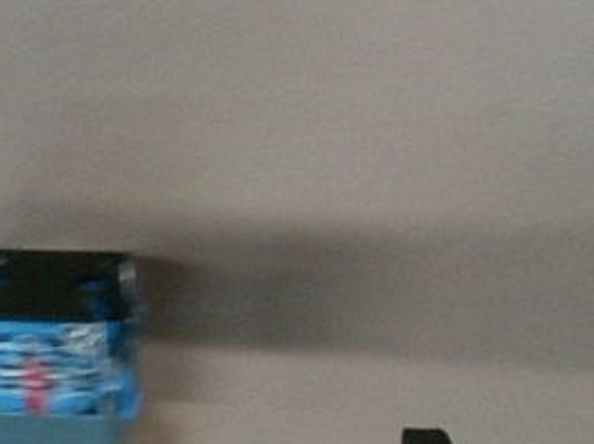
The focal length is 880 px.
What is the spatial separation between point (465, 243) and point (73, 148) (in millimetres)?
87

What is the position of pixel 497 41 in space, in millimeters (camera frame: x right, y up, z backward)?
(39, 36, -174)

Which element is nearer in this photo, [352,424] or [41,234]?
[41,234]

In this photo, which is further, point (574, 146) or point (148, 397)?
point (148, 397)

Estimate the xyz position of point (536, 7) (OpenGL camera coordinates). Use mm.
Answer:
(46, 41, -171)

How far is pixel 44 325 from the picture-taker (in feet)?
0.59

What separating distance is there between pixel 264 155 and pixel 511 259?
5.8 centimetres

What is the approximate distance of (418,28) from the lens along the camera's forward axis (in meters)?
0.17

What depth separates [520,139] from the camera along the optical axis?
184 millimetres

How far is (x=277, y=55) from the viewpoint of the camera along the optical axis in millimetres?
177

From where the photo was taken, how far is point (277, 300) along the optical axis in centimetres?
20.5

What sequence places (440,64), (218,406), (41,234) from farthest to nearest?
(218,406), (41,234), (440,64)

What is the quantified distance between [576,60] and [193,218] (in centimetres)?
8.6

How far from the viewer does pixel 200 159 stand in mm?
188

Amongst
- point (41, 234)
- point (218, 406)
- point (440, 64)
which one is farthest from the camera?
point (218, 406)

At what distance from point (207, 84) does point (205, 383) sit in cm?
7.7

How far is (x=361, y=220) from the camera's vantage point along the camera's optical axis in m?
0.19

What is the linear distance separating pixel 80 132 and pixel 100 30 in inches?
0.94

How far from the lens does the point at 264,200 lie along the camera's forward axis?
7.59 inches

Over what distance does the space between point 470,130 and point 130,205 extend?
0.245 feet

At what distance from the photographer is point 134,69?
0.18 m

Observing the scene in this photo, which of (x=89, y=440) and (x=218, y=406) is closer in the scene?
(x=89, y=440)

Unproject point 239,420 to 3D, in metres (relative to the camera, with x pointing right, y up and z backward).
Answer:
(-0.015, -0.048, -0.222)
